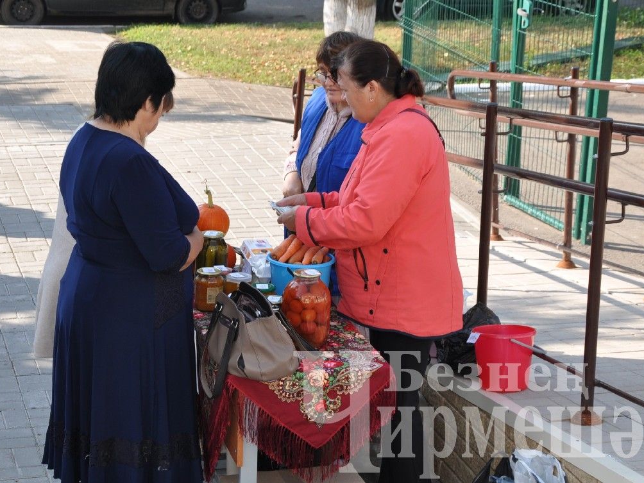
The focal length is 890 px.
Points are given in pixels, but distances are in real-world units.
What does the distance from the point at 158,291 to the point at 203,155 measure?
6.55 m

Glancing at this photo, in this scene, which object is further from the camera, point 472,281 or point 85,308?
point 472,281

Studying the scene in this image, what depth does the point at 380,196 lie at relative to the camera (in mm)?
3142

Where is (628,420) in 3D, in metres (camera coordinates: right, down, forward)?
(1.22, 0.71, 3.55)

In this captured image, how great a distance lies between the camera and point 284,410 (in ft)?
10.1

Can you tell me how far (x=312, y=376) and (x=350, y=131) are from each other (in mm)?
1163

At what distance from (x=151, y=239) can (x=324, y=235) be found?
2.34 ft

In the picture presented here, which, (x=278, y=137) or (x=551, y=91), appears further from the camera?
(x=278, y=137)

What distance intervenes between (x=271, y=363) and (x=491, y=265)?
11.6 feet

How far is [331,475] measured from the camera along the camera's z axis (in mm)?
3405

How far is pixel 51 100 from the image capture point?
11.6 meters

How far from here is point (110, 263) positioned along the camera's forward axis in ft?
9.72

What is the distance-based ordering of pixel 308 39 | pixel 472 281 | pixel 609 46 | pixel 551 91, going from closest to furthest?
pixel 472 281, pixel 609 46, pixel 551 91, pixel 308 39

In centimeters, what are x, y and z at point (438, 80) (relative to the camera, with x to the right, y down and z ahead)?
(128, -176, 974)

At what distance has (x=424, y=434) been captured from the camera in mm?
3949

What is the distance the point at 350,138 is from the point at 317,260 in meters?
0.60

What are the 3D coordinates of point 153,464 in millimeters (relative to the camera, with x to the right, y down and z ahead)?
(-600, 796, 3151)

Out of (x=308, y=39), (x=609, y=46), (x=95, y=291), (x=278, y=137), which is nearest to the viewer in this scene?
(x=95, y=291)

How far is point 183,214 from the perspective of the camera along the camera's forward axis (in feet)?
9.92

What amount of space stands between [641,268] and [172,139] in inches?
216

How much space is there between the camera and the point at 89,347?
10.0ft

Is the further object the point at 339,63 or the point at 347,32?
the point at 347,32

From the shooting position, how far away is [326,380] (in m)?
3.11
